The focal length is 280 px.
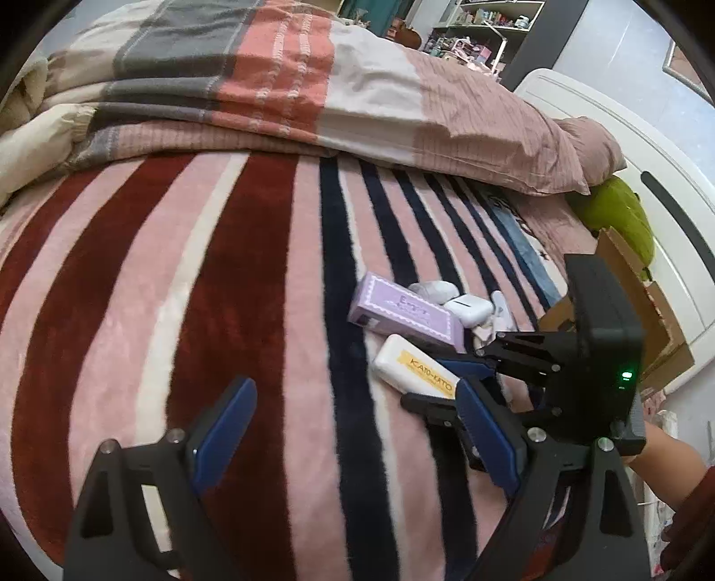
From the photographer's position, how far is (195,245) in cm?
20.8

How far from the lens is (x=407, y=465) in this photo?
0.532 feet

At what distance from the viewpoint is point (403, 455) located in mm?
166

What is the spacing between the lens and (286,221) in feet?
0.88

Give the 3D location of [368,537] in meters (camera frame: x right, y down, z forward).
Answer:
(0.008, 0.145, 0.122)

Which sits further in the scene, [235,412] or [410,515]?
[410,515]

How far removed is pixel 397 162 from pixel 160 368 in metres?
0.43

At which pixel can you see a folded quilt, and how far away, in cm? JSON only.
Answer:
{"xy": [313, 89], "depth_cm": 31.1}

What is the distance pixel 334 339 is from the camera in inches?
8.05

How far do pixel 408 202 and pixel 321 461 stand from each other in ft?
1.19

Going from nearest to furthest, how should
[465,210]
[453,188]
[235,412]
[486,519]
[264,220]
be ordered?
[235,412] < [486,519] < [264,220] < [465,210] < [453,188]

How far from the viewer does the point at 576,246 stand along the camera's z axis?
0.45 meters

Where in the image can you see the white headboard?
[661,250]

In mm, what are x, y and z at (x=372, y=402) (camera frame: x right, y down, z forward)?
(12, 70, 184)

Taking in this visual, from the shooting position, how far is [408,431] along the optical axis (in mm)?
179

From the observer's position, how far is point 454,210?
436mm

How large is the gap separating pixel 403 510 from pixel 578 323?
0.15 meters

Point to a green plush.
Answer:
(621, 215)

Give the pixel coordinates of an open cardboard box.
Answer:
[643,305]

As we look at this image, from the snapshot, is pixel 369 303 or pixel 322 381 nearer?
pixel 322 381

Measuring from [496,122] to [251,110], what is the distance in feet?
1.44
